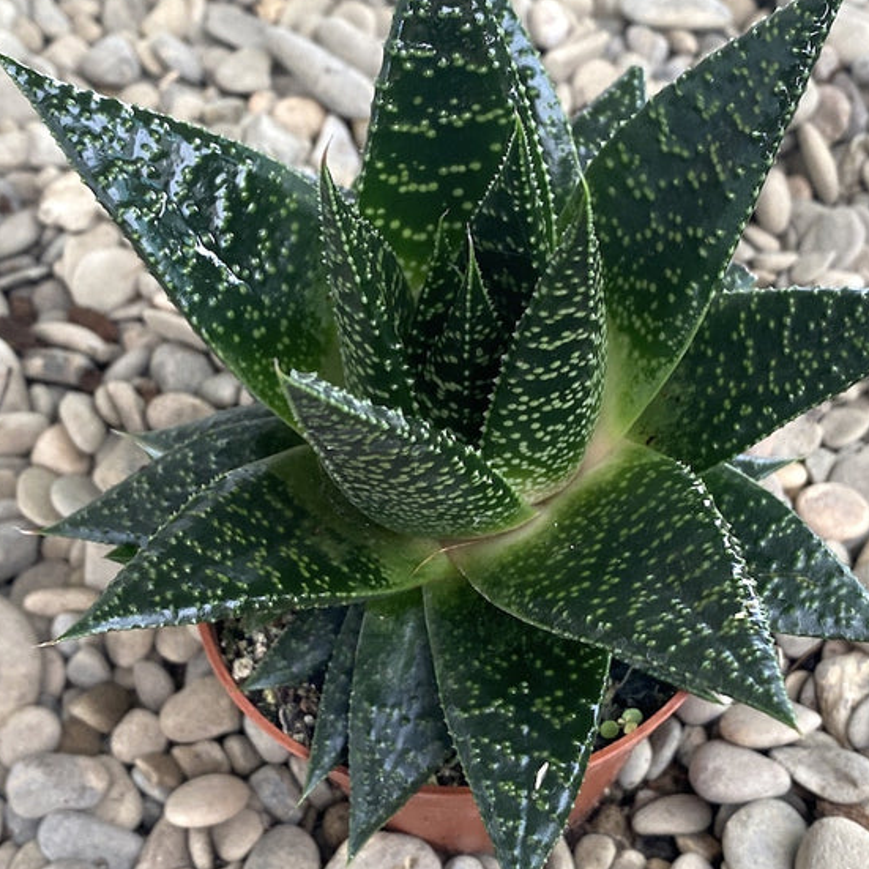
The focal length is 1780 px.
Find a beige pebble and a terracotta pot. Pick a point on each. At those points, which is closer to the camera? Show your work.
Beige pebble: pixel (207, 800), depth ≈ 42.6 cm
Terracotta pot: pixel (450, 805), depth ≈ 38.3 cm
Compare the depths: 38.3 < 42.6
Answer: terracotta pot
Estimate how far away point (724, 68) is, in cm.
31.6
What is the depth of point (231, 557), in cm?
31.4
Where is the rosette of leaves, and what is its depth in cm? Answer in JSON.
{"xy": [488, 401], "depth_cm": 33.6}
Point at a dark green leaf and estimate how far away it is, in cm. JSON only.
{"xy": [696, 188], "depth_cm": 32.6}
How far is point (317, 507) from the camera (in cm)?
34.0
